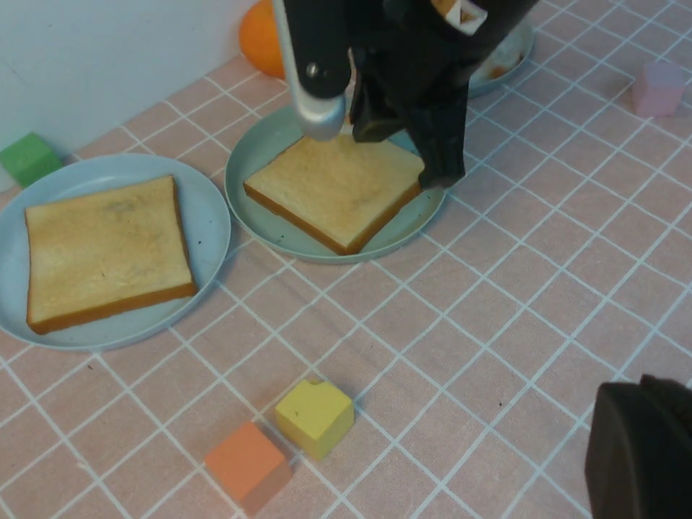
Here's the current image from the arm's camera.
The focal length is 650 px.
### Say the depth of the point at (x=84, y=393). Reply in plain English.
Along the camera's viewing axis, the point at (x=84, y=393) is 47.0 centimeters out.

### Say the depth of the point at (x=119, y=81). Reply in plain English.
Along the camera's viewing axis, the point at (x=119, y=81) is 61.8 centimeters out.

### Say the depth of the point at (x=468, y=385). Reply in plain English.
Along the camera's viewing axis, the point at (x=468, y=385) is 47.4 centimeters out.

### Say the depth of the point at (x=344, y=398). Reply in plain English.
Along the camera's viewing axis, the point at (x=344, y=398) is 42.3 centimeters out.

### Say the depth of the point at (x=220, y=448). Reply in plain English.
Along the camera's viewing axis, the point at (x=220, y=448) is 40.9 centimeters out.

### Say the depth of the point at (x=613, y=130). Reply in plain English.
Along the camera's viewing axis, the point at (x=613, y=130) is 66.1 centimeters out.

